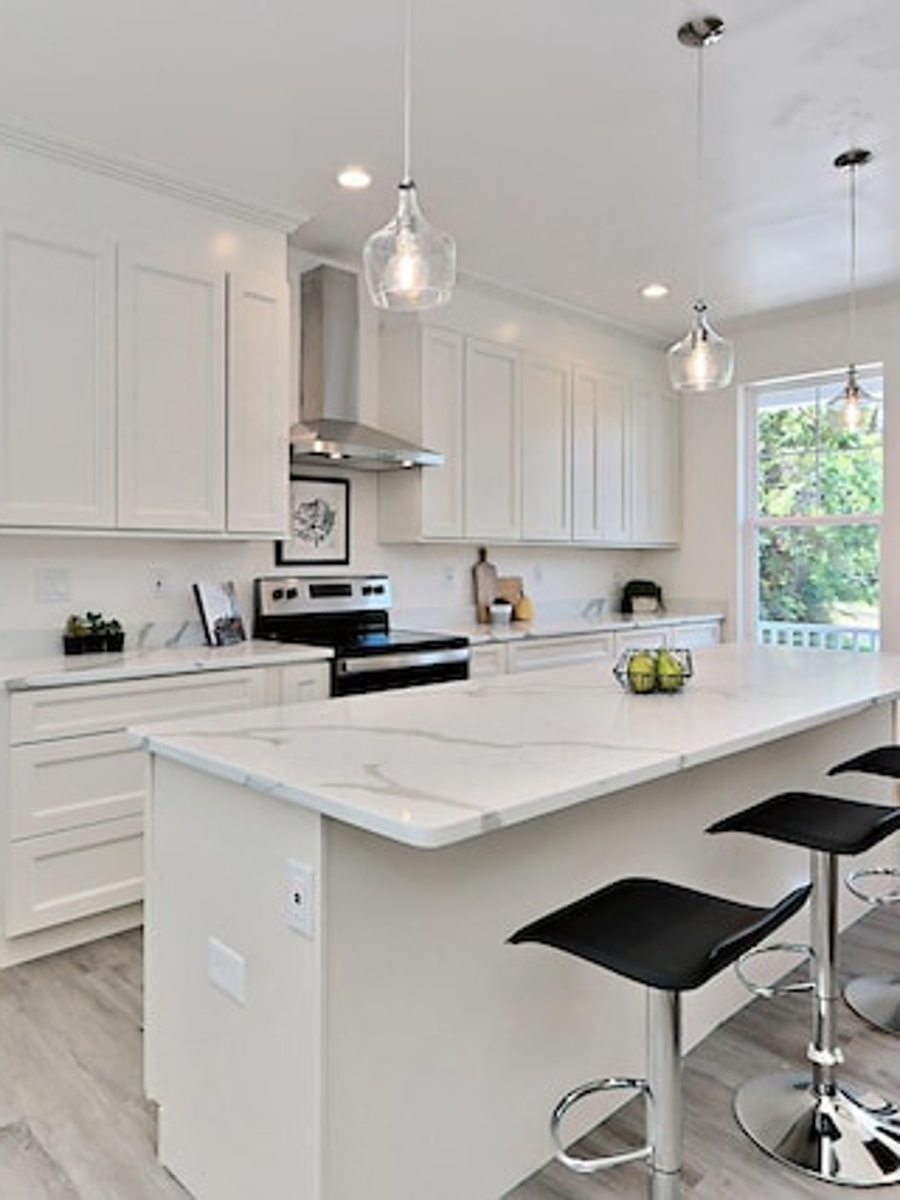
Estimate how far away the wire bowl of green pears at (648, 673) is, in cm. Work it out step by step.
Endpoints: (613, 672), (692, 669)
Physical size ≈ 22.3 cm
Size in pixels = √((692 - 613)² + (672 - 669)²) = 79 px
Focal length ≈ 860 px
Depth = focal length × physical size / size in pixels = 860 × 22.3 / 79 = 242.8 cm
